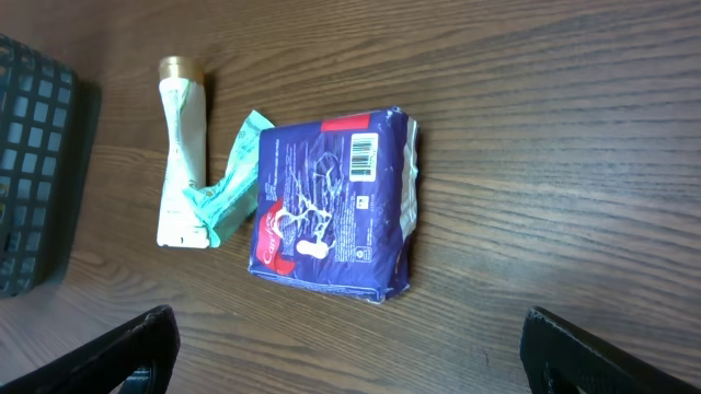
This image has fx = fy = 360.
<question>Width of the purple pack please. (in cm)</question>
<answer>12.4 cm wide.</answer>
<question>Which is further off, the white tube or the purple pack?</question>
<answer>My answer is the white tube.</answer>
